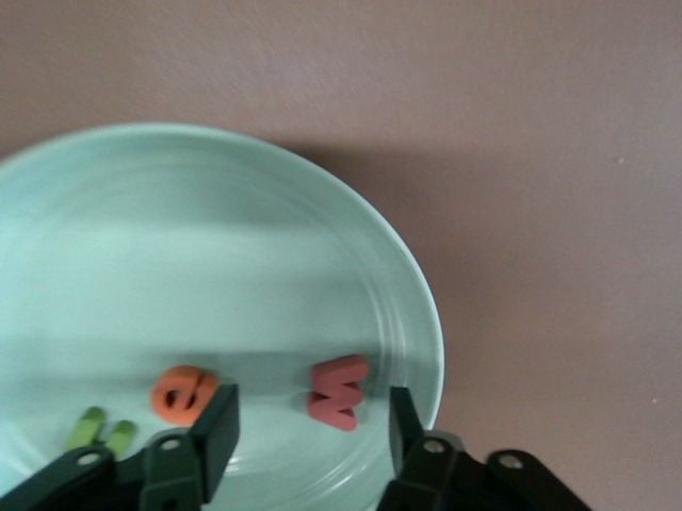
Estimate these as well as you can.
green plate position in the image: x=213, y=267
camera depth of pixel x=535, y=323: 193 mm.
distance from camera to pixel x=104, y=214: 156 mm.
